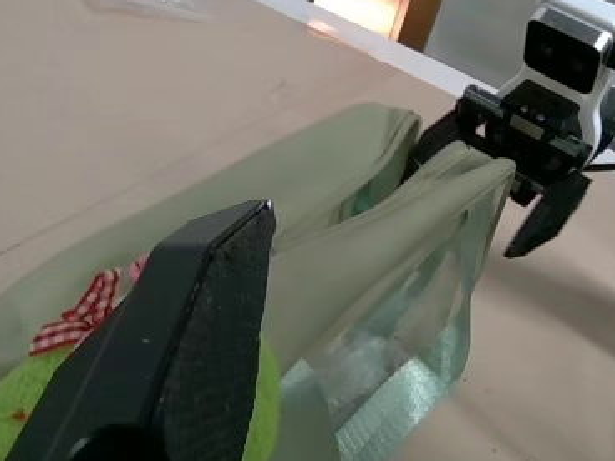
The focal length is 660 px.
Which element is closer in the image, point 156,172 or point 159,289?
point 159,289

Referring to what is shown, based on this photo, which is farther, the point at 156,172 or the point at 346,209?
the point at 156,172

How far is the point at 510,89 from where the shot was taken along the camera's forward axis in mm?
346

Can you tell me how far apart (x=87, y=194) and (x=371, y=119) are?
0.791 ft

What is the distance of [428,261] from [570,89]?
0.428 feet

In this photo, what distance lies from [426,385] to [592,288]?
256mm

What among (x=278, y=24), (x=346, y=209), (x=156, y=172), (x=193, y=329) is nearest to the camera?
(x=193, y=329)

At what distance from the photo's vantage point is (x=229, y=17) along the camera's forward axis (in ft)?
2.60

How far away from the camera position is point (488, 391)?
0.40 m

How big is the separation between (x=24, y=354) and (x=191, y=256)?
11.4 cm

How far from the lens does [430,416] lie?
0.37 meters

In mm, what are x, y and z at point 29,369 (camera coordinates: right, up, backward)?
(-65, -32, -167)

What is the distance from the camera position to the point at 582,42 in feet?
0.97

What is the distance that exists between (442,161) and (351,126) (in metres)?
0.04

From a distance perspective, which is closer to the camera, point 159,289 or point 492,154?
point 159,289

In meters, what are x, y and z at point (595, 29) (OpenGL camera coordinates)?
(0.139, 0.098, -0.298)

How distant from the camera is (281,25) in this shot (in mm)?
815

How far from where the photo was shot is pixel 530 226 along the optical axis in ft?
1.14

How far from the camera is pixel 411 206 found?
263 millimetres

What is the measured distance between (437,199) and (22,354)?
0.524ft

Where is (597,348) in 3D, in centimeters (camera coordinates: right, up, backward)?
(20.3, -8.3, -44.7)

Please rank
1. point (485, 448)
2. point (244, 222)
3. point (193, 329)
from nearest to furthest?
point (193, 329) < point (244, 222) < point (485, 448)

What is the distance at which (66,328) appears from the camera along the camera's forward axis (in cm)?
17.4
